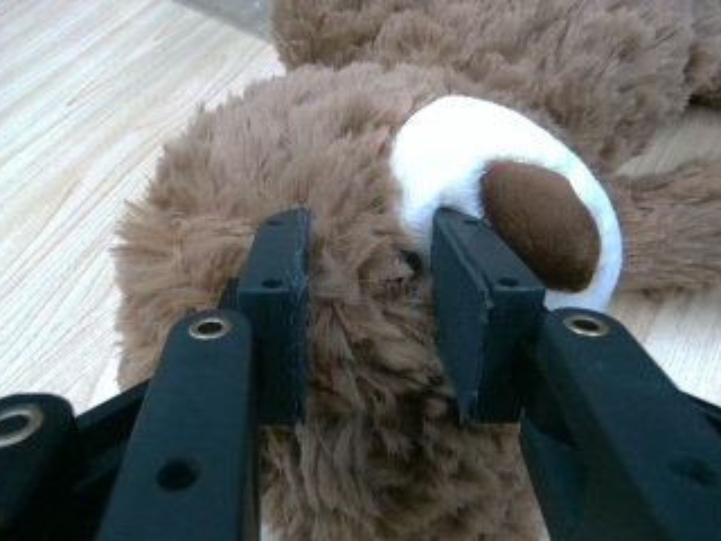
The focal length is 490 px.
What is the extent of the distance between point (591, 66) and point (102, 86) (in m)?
0.282

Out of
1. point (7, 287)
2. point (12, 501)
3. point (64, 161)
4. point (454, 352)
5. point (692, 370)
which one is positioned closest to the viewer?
point (12, 501)

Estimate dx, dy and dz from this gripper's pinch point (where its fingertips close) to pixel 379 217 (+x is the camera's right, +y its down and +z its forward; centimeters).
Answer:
(0.4, -0.7, 0.1)

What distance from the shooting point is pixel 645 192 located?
207mm

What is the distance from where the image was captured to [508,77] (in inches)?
7.01

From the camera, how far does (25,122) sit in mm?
294

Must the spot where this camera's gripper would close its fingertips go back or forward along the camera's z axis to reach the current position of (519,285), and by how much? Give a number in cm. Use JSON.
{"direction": "back", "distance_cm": 2.8}

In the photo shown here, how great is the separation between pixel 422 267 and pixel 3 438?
0.079 meters

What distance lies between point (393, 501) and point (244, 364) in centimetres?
5.3

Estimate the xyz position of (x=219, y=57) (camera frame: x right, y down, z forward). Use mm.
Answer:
(-90, -136, 308)

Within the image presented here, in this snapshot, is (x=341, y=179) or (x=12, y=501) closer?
(x=12, y=501)

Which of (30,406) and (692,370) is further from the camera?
(692,370)

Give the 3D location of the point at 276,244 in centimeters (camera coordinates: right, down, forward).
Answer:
(-1.6, -0.5, 9.2)

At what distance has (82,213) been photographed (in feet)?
0.804

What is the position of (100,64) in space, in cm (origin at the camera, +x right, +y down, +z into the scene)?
(-17.5, -13.9, 32.0)

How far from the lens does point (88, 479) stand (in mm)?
62

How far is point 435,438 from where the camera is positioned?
101 mm

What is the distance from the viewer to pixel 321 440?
0.099 meters

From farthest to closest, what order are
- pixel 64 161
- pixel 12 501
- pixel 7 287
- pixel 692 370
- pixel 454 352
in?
pixel 64 161 → pixel 7 287 → pixel 692 370 → pixel 454 352 → pixel 12 501

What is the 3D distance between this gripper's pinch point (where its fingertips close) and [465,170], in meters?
0.030

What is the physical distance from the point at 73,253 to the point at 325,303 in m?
0.188

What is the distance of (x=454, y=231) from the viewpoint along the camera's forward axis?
0.099 m

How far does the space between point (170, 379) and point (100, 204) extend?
22.0cm

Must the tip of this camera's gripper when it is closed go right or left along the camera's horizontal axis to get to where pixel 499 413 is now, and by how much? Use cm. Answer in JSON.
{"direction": "right", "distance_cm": 2.4}

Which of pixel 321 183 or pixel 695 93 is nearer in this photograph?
pixel 321 183

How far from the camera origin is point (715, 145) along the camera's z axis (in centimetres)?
22.6

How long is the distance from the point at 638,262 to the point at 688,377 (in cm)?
4.5
